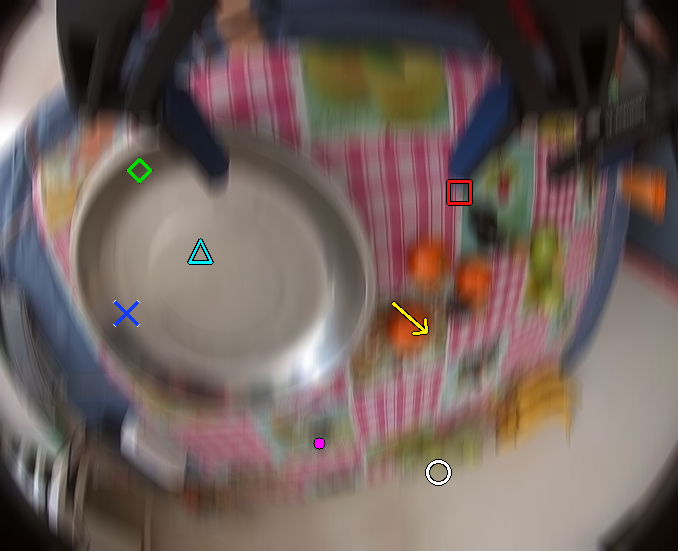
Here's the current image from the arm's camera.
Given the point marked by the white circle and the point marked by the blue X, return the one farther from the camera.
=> The point marked by the white circle
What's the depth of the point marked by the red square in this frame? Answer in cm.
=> 20 cm
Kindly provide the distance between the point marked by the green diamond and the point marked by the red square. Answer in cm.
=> 24 cm
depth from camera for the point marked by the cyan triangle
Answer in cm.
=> 17 cm
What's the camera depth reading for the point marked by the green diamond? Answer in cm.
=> 12 cm
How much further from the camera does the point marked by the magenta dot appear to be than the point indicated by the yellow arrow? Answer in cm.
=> 8 cm
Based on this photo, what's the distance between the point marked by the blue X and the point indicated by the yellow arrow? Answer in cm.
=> 26 cm
